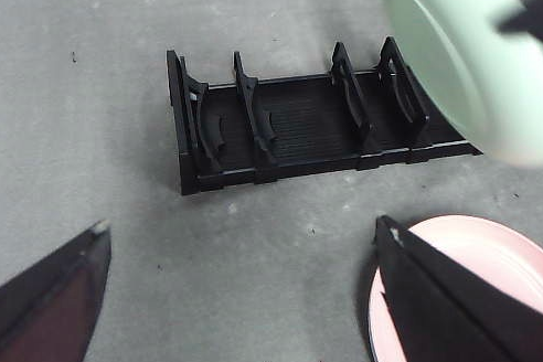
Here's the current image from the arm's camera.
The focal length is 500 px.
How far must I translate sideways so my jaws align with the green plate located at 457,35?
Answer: 10.8 cm right
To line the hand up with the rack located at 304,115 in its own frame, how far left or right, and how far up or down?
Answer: 6.3 cm right, 11.9 cm down
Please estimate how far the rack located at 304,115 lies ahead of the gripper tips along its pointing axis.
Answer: 39.9 cm
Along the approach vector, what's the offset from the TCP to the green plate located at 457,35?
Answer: 15.0 cm
